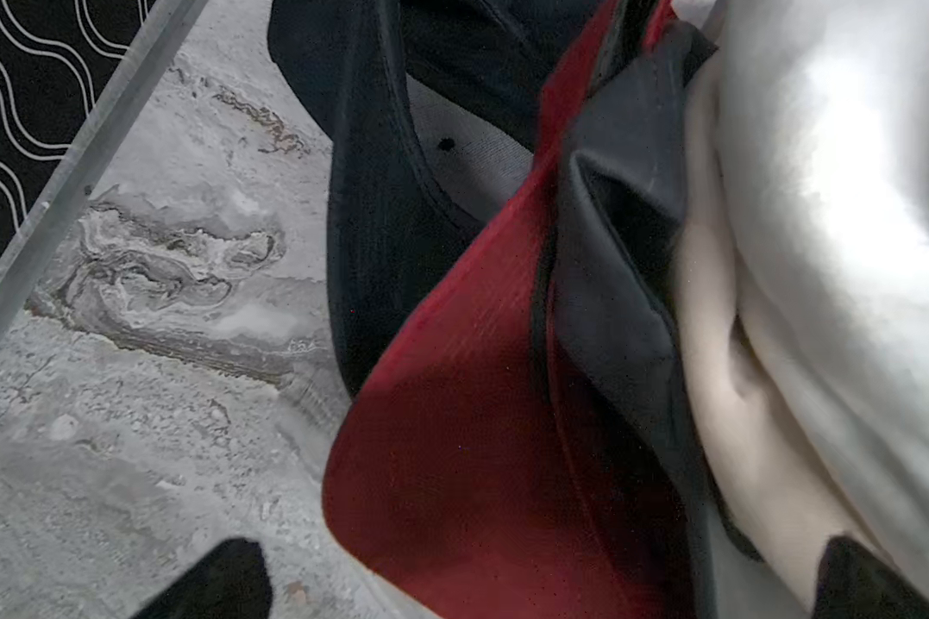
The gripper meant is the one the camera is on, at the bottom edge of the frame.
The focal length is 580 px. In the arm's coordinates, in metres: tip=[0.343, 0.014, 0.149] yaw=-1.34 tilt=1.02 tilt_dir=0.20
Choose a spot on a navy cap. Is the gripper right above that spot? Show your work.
Navy cap: at (372, 69)
Spot straight below the gripper: (530, 601)
Error right in the picture ≈ -0.050 m
Error up in the picture ≈ 0.126 m
Picture right, in the arm's axes = (cos(yaw), sin(yaw)) = (cos(-1.34), sin(-1.34)) = (0.229, -0.973)
Picture up, in the arm's axes = (-sin(yaw), cos(yaw)) = (0.973, 0.229)
Move = error right × picture right + error up × picture up = -0.050 × (0.229, -0.973) + 0.126 × (0.973, 0.229) = (0.111, 0.078) m
Goal = tip + move = (0.343, 0.014) + (0.111, 0.078) = (0.454, 0.092) m
Distance to move = √(0.111² + 0.078²) = 0.136 m
Lined up (within 0.02 m)? 0.136 ≥ 0.02, so no
